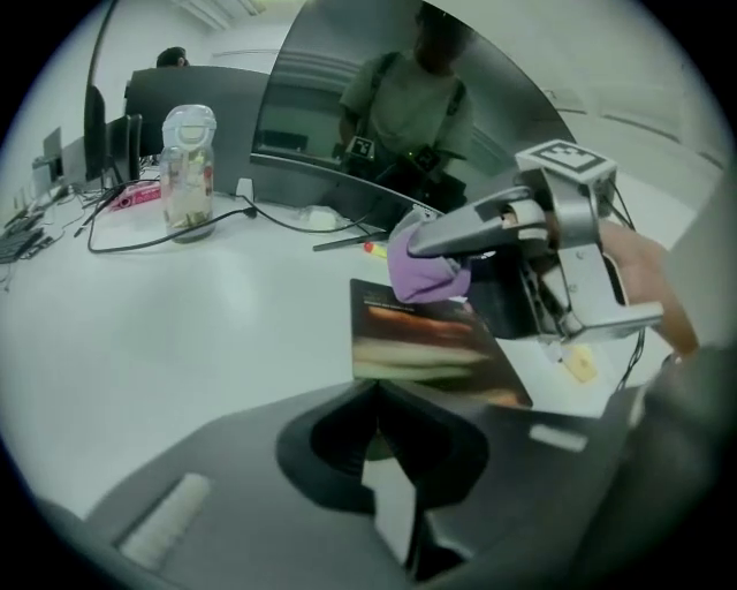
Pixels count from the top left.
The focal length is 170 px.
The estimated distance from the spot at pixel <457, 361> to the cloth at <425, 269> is 12.2 centimetres.
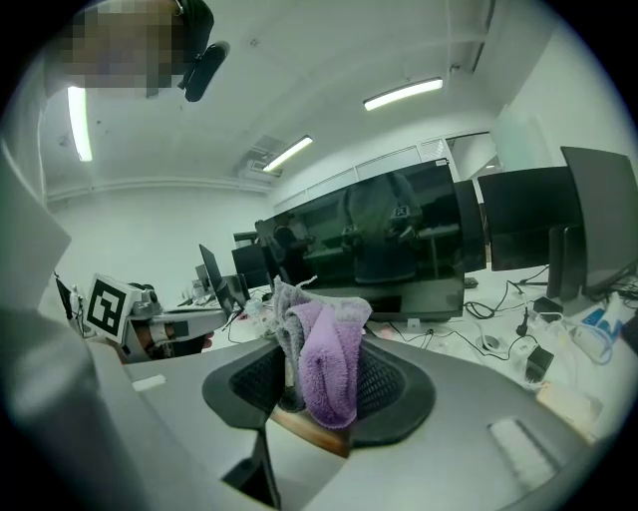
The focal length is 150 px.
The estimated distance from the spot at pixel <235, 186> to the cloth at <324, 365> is 403.9 centimetres.
